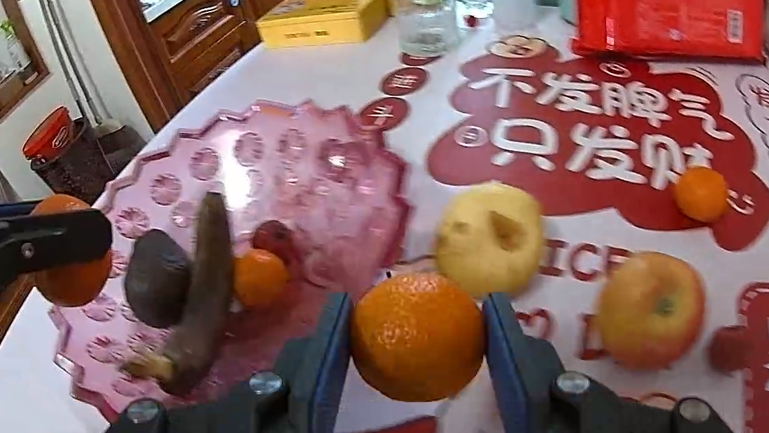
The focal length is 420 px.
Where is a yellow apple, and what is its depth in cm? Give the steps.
Location: (492, 239)
Edges: (439, 221), (541, 260)
Size in pixels = √((541 − 439)² + (260 − 221)²) = 109 px
Physical size ≈ 6.4 cm
Distance from the camera = focal length × physical size ÷ size in pixels = 420 × 6.4 ÷ 109 = 24.7 cm
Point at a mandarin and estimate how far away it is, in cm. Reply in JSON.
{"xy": [699, 191], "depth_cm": 26.0}
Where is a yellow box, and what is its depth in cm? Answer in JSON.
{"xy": [323, 16], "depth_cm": 55.0}
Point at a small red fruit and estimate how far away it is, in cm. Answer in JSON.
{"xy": [726, 350], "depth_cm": 18.4}
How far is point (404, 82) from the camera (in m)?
0.46
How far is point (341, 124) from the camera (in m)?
0.31
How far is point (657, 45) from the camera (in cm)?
42.0
